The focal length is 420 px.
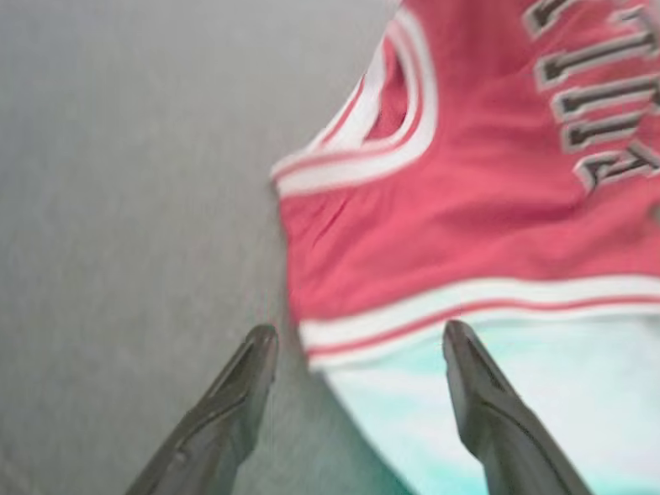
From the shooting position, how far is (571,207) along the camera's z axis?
0.611 ft

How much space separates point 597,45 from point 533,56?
27 millimetres

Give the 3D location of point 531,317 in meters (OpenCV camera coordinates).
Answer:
(0.078, 0.027, 0.153)

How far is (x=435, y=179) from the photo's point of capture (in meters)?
0.192

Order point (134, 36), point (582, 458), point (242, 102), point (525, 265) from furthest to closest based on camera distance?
1. point (134, 36)
2. point (242, 102)
3. point (525, 265)
4. point (582, 458)

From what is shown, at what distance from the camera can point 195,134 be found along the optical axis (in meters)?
0.208

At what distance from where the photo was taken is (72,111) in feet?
0.693

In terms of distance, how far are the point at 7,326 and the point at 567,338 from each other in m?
0.200

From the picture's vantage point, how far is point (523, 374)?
14.1 cm

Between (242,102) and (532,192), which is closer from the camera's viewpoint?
(532,192)

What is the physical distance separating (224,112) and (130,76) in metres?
0.057

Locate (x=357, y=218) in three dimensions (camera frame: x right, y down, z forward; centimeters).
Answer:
(1.1, -1.1, 16.7)

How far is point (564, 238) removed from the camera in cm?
17.3

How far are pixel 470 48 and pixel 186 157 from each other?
0.152 meters

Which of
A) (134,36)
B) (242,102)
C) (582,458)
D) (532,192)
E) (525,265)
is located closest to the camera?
(582,458)

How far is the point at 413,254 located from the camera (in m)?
0.161

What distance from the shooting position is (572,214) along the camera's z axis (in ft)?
0.605

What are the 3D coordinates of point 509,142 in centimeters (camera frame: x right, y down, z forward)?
(8.7, -5.0, 20.3)

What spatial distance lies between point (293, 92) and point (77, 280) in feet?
0.484

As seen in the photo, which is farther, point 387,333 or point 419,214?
point 419,214

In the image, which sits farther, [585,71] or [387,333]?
[585,71]

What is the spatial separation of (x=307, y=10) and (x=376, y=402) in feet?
0.998

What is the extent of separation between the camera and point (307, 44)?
287 millimetres
